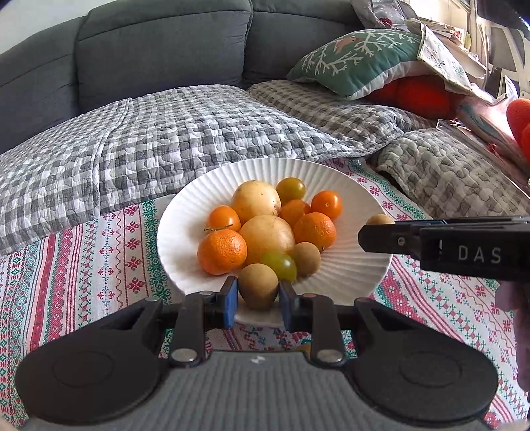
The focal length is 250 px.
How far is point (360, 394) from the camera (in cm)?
4.4
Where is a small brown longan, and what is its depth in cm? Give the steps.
Pixel: (306, 254)
Edge pixels: (301, 242), (312, 274)
Apparent span = sqrt((312 - 301)^2 + (274 - 242)^2) = 34 px
Real span ≈ 2.7 cm
Depth = focal length * real span / apparent span = 250 * 2.7 / 34 = 19.9 cm
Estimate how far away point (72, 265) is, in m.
0.218
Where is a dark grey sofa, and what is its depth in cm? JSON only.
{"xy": [159, 43], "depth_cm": 54.6}
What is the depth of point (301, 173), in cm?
28.4
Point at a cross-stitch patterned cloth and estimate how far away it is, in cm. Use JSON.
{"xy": [109, 252], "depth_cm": 23.2}
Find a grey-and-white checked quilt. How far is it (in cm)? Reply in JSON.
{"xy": [185, 133], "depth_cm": 32.3}
